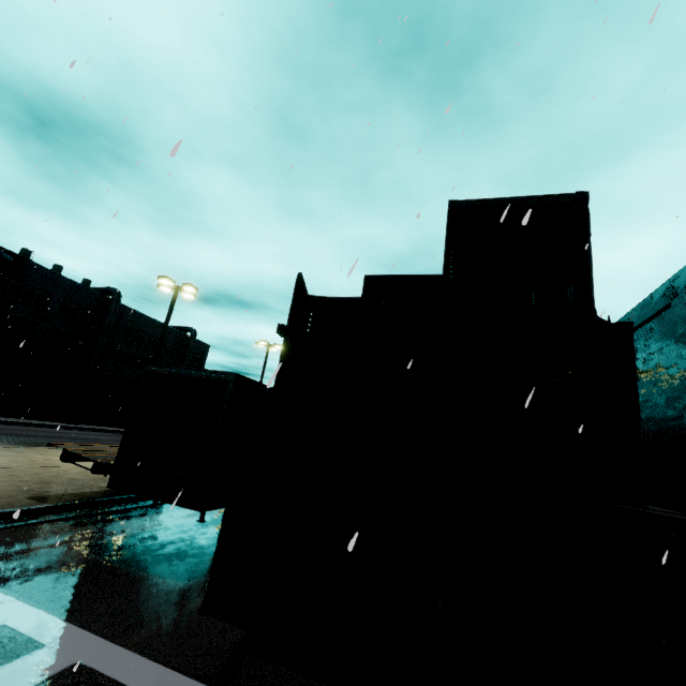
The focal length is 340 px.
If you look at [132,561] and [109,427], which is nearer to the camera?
[132,561]

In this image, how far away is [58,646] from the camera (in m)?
4.29

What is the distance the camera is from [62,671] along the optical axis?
3920 millimetres

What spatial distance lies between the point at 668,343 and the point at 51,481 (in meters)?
23.4

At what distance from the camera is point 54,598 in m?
5.32

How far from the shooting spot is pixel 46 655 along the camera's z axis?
4.12m

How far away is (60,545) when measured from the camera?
23.9 feet

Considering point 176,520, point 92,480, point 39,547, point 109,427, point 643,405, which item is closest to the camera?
point 39,547

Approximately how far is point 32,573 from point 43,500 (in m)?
4.28

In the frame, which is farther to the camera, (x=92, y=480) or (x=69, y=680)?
(x=92, y=480)

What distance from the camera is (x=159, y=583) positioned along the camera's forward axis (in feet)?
20.7

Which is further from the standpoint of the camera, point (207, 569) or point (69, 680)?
point (207, 569)

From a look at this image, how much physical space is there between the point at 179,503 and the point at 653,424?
59.6 feet

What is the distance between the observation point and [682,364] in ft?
41.4

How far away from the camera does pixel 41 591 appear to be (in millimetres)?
5473

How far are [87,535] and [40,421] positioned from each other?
35366 mm

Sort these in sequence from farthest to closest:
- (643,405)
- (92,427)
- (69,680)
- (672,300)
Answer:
(92,427) > (643,405) > (672,300) > (69,680)

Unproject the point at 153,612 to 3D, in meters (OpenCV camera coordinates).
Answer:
(-2.97, 4.23, 5.38)

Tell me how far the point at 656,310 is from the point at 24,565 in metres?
21.4

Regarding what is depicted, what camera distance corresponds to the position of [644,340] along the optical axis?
51.4ft

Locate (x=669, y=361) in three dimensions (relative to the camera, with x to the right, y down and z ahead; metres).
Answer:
(13.10, 0.75, 13.77)

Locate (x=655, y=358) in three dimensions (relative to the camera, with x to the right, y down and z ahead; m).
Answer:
(13.43, 0.67, 14.74)

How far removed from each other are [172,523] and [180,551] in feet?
7.44
